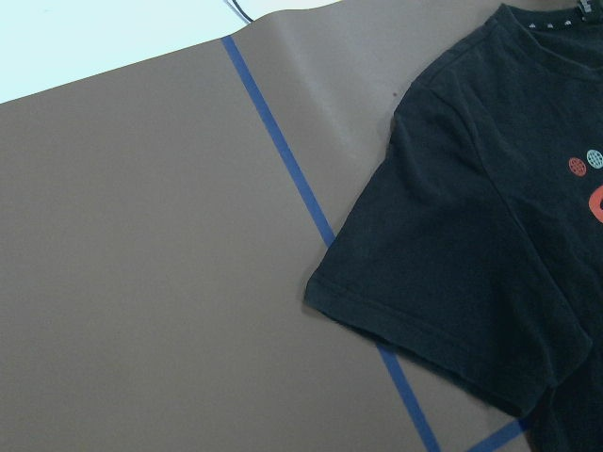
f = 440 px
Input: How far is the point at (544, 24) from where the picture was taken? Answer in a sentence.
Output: From the viewpoint of this photo, the point at (544, 24) is 17.9 in away.
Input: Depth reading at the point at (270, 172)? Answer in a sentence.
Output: In this image, the depth of the point at (270, 172) is roughly 14.5 in.
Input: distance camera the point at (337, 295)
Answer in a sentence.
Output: The point at (337, 295) sits 13.3 in from the camera.
